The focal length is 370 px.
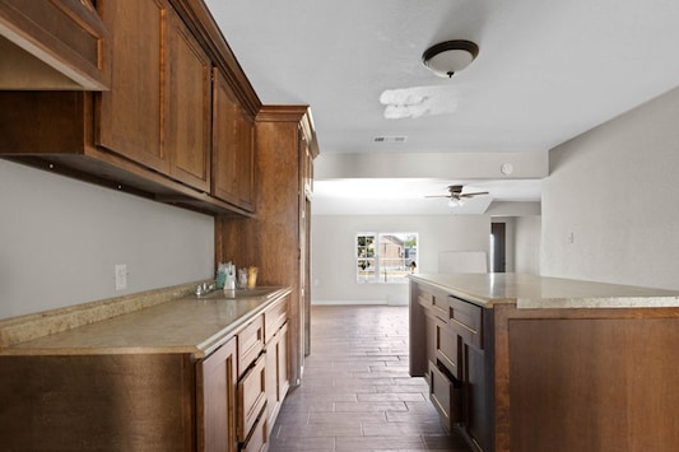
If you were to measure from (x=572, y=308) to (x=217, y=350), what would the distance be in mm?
1482

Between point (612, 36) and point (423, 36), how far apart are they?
3.57ft

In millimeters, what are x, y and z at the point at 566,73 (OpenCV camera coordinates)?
(1601, -1074, 2618)

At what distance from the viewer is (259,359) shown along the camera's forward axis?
75.3 inches

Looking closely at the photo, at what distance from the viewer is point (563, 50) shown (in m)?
2.30

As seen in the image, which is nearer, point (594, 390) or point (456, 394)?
point (594, 390)

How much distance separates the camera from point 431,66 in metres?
2.33

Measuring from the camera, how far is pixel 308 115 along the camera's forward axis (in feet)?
10.9

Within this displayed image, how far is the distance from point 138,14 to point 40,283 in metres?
1.03

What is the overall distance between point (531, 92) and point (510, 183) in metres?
3.18

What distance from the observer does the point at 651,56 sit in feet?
7.82

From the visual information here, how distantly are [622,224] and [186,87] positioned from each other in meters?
3.81

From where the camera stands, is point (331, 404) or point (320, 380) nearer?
point (331, 404)

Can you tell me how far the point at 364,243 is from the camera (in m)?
8.22

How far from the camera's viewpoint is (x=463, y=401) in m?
2.06

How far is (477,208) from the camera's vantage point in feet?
25.6

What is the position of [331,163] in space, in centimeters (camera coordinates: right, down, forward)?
(-10, -82, 494)

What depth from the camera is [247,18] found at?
2026mm

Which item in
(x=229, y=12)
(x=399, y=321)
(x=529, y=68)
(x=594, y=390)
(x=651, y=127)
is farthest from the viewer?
(x=399, y=321)

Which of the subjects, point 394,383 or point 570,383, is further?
point 394,383

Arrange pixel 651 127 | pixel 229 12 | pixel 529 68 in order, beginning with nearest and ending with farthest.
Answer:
pixel 229 12, pixel 529 68, pixel 651 127

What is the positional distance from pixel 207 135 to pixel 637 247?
363cm

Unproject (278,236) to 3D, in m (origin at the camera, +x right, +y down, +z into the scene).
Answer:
(-0.51, 0.09, 3.12)
